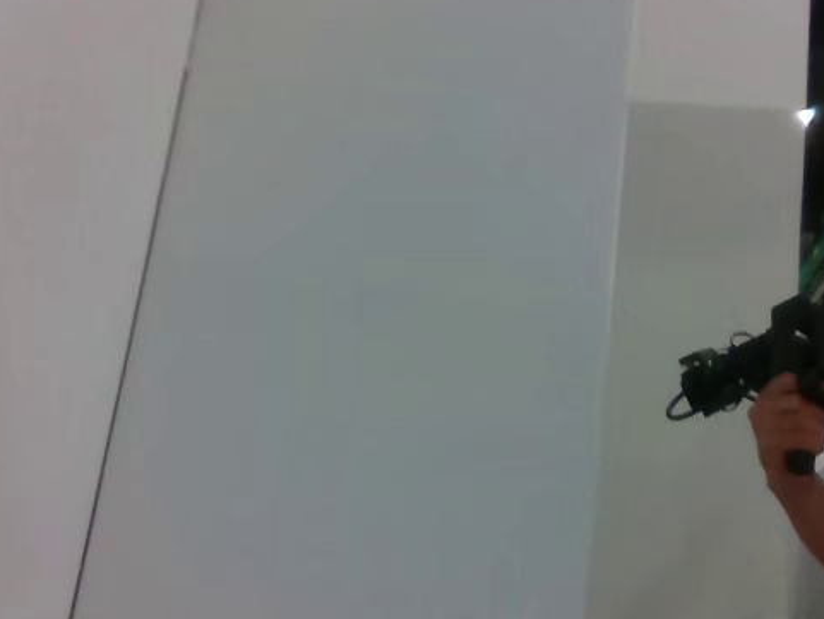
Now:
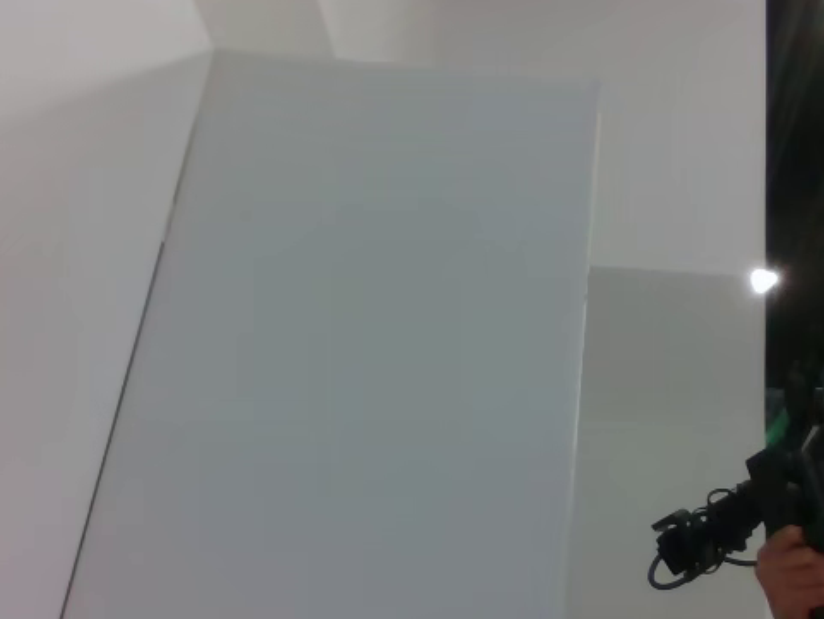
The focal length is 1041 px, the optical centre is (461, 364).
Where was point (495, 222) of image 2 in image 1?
[531, 45]
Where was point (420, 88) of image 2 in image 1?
out of view
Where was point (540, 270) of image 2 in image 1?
[578, 97]
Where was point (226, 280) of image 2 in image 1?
[253, 109]
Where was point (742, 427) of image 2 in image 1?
[775, 267]
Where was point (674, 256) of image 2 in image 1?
[711, 88]
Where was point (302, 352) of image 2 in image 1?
[333, 185]
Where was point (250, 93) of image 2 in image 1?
out of view
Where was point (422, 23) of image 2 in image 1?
out of view
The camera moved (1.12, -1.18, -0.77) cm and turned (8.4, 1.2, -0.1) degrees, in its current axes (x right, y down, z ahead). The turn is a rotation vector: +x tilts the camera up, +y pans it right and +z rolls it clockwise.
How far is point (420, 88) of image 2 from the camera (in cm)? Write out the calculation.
Match in image 1: out of view, so can't triangulate
Depth by eye ≈ 103.0 cm
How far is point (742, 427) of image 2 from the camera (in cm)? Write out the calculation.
Match in image 1: (775, 267)
Lens distortion: small
Without the rotation = (775, 267) rotated by (-8.4, -1.2, 0.1) degrees = (751, 421)
Parallax in x = 751 − 742 = 9 px, too small to triangulate
Depth by eye ≈ 175.2 cm
